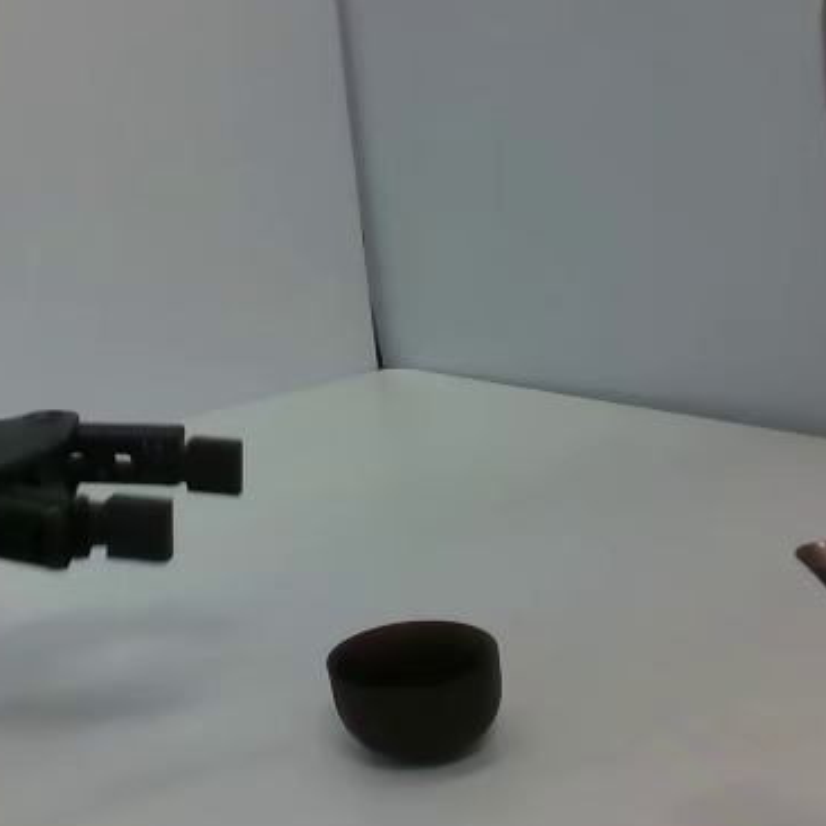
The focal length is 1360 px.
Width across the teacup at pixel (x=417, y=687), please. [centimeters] The estimated width of the teacup at pixel (x=417, y=687) is 4.8 centimeters.
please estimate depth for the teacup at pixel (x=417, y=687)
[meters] The estimated depth of the teacup at pixel (x=417, y=687) from the camera is 0.382 meters.
